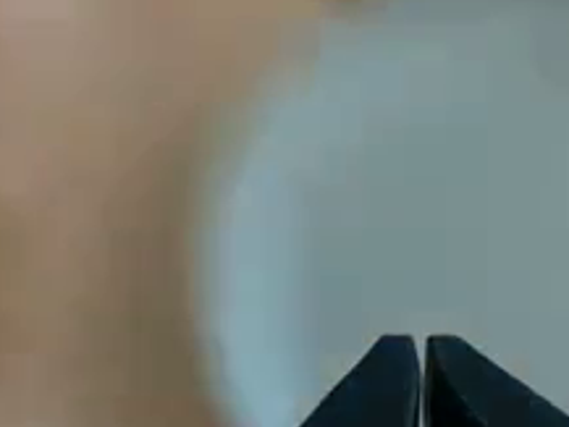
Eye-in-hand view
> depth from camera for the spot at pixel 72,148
251 mm
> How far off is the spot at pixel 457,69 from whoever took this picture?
273 mm
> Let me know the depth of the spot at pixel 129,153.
251 mm
